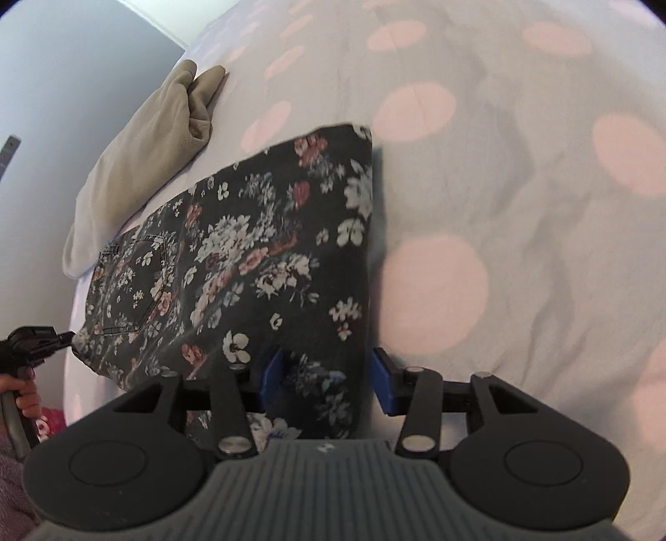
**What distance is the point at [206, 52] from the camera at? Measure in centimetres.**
70.8 centimetres.

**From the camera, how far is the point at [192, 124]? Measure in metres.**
That's 0.373 metres.

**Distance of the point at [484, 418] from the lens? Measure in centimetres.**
Looks like 6.1 centimetres.

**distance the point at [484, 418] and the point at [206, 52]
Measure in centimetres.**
Around 106.2 centimetres.

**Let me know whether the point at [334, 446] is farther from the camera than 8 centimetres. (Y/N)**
N

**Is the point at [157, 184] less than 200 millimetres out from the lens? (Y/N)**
N

